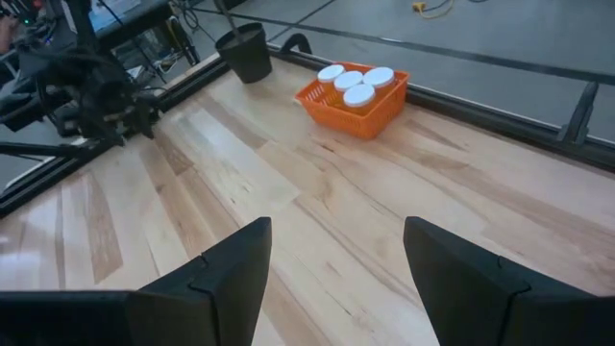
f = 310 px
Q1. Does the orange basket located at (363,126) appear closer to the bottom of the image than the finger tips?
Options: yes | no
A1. no

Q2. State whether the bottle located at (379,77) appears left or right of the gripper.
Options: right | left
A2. right

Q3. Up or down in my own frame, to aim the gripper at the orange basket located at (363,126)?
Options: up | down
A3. down

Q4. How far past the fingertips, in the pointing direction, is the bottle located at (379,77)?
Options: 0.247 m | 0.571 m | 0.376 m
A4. 0.376 m

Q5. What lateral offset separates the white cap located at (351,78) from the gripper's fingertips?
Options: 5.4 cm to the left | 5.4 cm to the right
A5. 5.4 cm to the right

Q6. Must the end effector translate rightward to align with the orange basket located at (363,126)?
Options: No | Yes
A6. Yes

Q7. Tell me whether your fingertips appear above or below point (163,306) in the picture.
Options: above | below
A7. above

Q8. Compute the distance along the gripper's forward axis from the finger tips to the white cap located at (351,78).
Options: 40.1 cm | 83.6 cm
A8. 40.1 cm

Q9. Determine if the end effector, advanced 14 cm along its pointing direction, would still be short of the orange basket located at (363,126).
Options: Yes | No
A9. Yes

